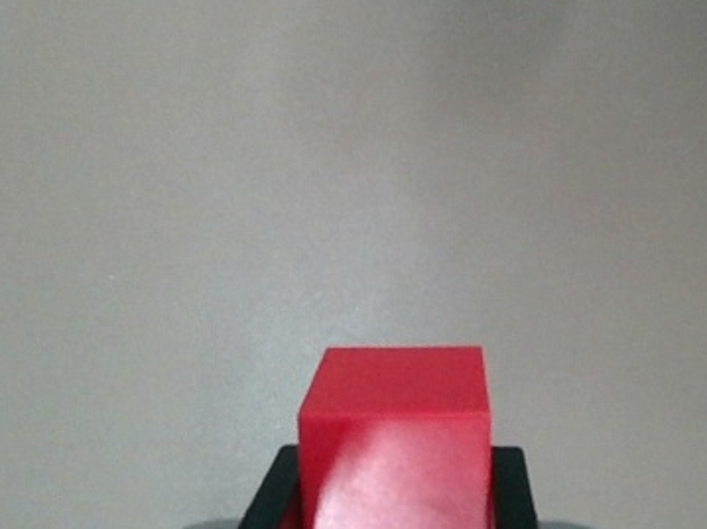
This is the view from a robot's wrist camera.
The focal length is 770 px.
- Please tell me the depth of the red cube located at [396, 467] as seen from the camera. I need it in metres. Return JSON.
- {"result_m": 0.138}
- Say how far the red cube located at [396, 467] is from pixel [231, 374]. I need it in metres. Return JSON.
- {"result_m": 0.221}
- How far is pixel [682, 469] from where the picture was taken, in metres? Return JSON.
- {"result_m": 0.340}
